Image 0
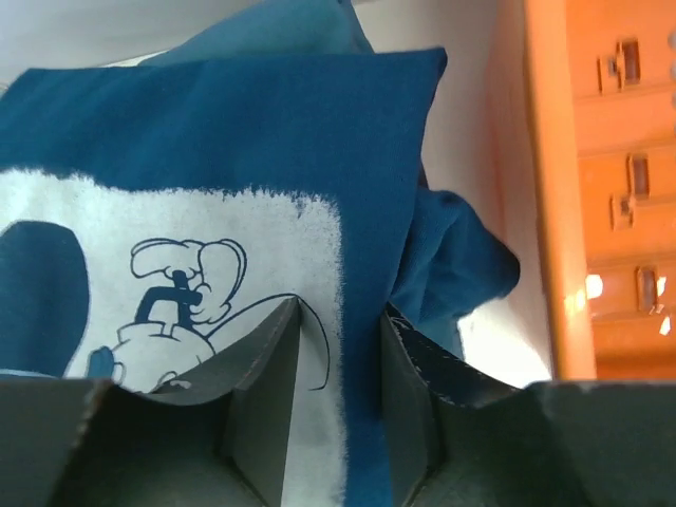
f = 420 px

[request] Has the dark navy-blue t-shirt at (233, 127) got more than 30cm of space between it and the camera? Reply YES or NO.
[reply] NO
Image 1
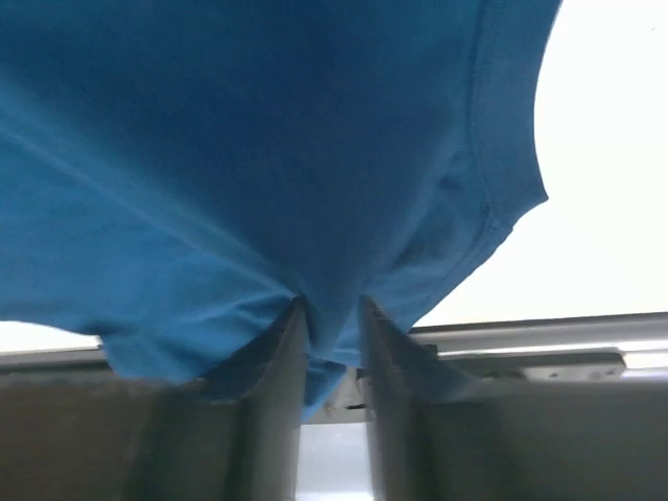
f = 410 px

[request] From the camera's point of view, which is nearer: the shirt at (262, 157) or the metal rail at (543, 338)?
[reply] shirt
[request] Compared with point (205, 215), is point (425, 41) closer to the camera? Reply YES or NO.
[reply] YES
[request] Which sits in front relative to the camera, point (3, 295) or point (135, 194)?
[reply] point (135, 194)
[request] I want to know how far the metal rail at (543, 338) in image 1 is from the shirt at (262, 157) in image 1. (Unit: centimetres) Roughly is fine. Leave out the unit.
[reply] 24
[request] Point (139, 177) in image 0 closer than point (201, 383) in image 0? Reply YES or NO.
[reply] NO
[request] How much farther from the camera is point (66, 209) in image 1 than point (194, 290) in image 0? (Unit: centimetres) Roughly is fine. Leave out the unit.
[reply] 5
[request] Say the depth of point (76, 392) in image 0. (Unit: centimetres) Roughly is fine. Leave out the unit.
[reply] 3
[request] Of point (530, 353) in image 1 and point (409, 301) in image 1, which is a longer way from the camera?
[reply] point (530, 353) in image 1
